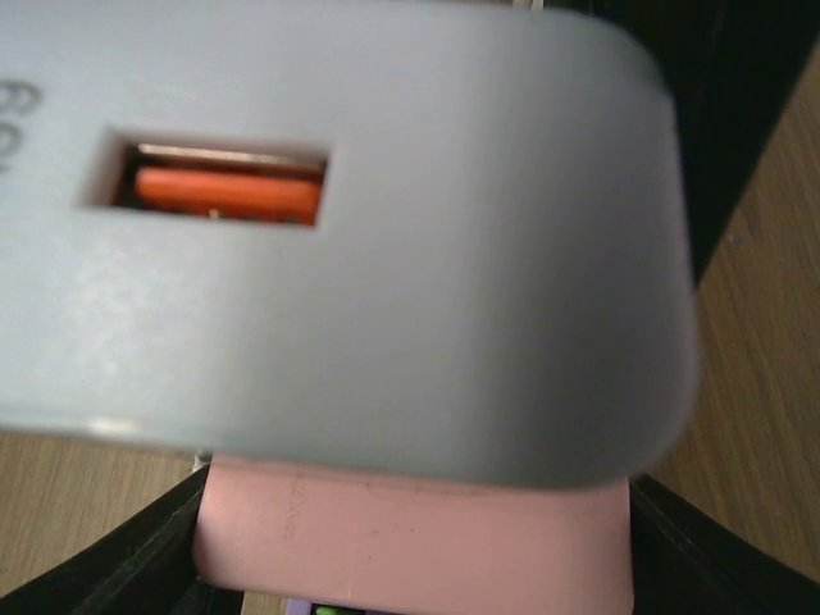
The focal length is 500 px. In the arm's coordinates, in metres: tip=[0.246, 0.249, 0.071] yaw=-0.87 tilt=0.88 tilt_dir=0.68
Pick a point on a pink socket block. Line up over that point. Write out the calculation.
Pink socket block: at (410, 538)
Spot straight below the gripper: (414, 481)
Offset right in the picture ~ -0.001 m
Offset up in the picture ~ -0.010 m
Picture right, in the arm's axes = (cos(yaw), sin(yaw)) = (cos(-0.87), sin(-0.87)) = (0.645, -0.764)
Picture up, in the arm's axes = (-sin(yaw), cos(yaw)) = (0.764, 0.645)
Move = offset right * picture right + offset up * picture up = -0.001 * (0.645, -0.764) + (-0.010) * (0.764, 0.645) = (-0.008, -0.006) m
Target = tip + move = (0.246, 0.249) + (-0.008, -0.006) = (0.238, 0.243) m
Distance to move = sqrt((-0.008)**2 + (-0.006)**2) = 0.010 m
Lined up before moving (within 0.02 m)? 0.010 < 0.02, so yes
